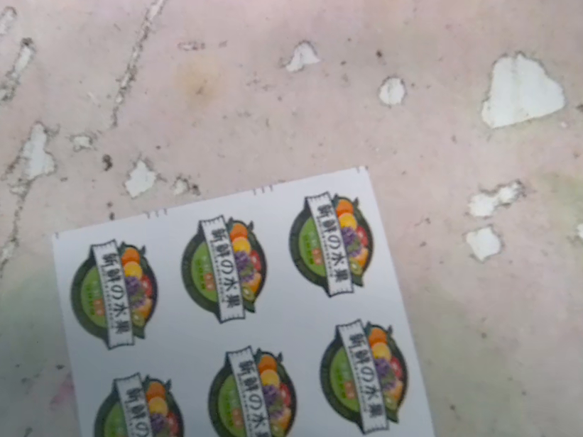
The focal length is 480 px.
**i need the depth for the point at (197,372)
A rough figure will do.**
4in

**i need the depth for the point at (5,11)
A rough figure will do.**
5in

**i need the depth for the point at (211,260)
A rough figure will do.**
4in

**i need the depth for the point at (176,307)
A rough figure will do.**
4in

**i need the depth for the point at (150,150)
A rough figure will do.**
4in

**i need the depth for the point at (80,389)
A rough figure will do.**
4in

